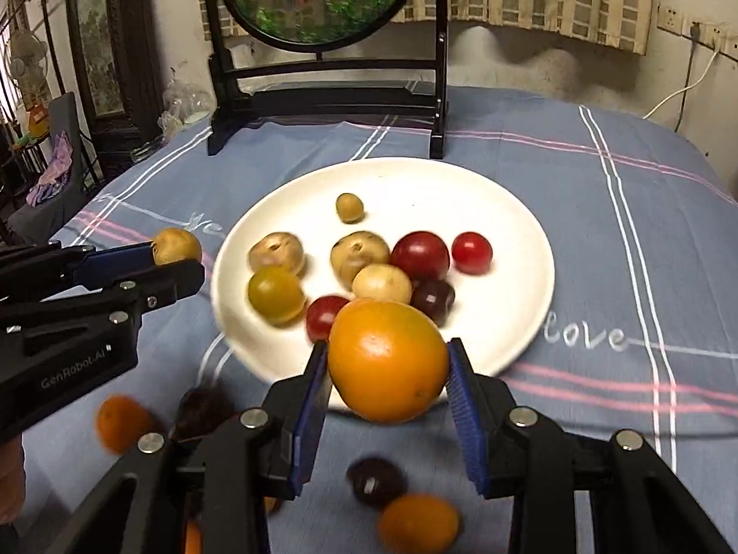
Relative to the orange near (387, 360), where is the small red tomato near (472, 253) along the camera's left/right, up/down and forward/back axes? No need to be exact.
Right by 0.06 m; up by 0.03 m; forward by 0.17 m.
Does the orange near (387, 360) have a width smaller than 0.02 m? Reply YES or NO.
NO.
